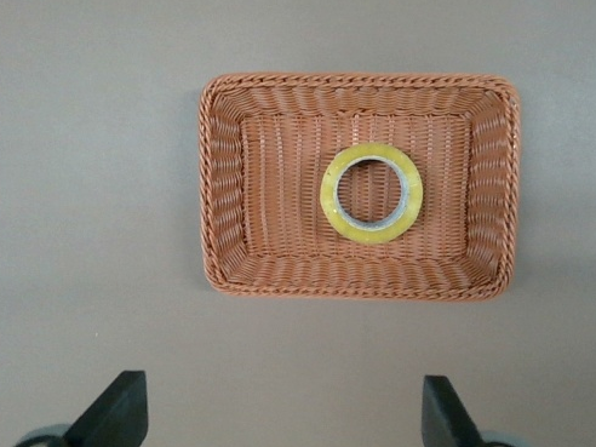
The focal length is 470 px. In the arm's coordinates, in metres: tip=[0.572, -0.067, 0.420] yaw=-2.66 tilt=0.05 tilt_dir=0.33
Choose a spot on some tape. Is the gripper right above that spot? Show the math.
Tape: pixel (382, 230)
Where the gripper would land: (323, 246)
Error right in the image: about 0.068 m
Error up in the image: about 0.022 m
Image right, in the arm's axes = (cos(yaw), sin(yaw)) = (cos(-2.66), sin(-2.66)) = (-0.886, -0.463)
Image up, in the arm's axes = (-sin(yaw), cos(yaw)) = (0.463, -0.886)
Move = error right * image right + error up * image up = 0.068 * (-0.886, -0.463) + 0.022 * (0.463, -0.886) = (-0.050, -0.051) m
New position = tip + move = (0.572, -0.067) + (-0.050, -0.051) = (0.522, -0.118) m
Distance to move = sqrt((-0.050)^2 + (-0.051)^2) = 0.071 m
Lined up (within 0.02 m)? 0.071 >= 0.02, so no
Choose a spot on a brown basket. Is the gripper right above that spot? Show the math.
Brown basket: pixel (275, 127)
Where the gripper would land: (323, 246)
Error right in the image: about -0.056 m
Error up in the image: about 0.144 m
Image right, in the arm's axes = (cos(yaw), sin(yaw)) = (cos(-2.66), sin(-2.66)) = (-0.886, -0.463)
Image up, in the arm's axes = (-sin(yaw), cos(yaw)) = (0.463, -0.886)
Move = error right * image right + error up * image up = -0.056 * (-0.886, -0.463) + 0.144 * (0.463, -0.886) = (0.116, -0.102) m
New position = tip + move = (0.572, -0.067) + (0.116, -0.102) = (0.688, -0.169) m
Distance to move = sqrt(0.116^2 + (-0.102)^2) = 0.154 m
Lined up (within 0.02 m)? 0.154 >= 0.02, so no
